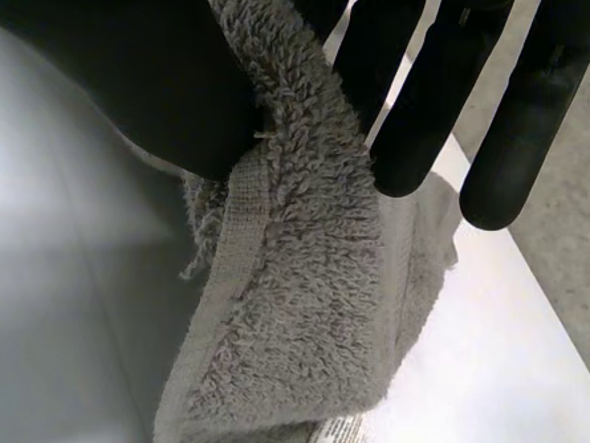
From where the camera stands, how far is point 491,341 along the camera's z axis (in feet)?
1.424

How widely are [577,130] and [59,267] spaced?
57.2 centimetres

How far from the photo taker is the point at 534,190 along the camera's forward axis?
0.612 metres

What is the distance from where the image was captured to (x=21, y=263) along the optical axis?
0.653 ft

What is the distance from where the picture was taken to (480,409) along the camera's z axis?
36.2 cm

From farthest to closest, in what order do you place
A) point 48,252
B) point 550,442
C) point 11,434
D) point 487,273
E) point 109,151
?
point 487,273 > point 550,442 > point 109,151 > point 48,252 > point 11,434

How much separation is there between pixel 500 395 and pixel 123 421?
0.303 meters

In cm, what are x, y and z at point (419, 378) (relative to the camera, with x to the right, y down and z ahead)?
(7.9, 10.0, 33.0)

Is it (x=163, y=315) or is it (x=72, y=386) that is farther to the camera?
(x=163, y=315)

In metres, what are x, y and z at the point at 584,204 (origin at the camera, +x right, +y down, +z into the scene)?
(0.332, -0.019, 0.579)

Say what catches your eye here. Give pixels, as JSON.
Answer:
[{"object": "grey towel", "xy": [306, 295]}]

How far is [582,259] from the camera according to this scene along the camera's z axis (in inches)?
22.90

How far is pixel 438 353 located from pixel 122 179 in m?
0.242

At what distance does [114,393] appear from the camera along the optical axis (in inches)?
7.75

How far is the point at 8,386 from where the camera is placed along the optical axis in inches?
6.98

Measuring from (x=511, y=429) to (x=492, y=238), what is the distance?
26.1cm

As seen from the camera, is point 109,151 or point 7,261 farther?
point 109,151

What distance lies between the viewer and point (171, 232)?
0.247 m
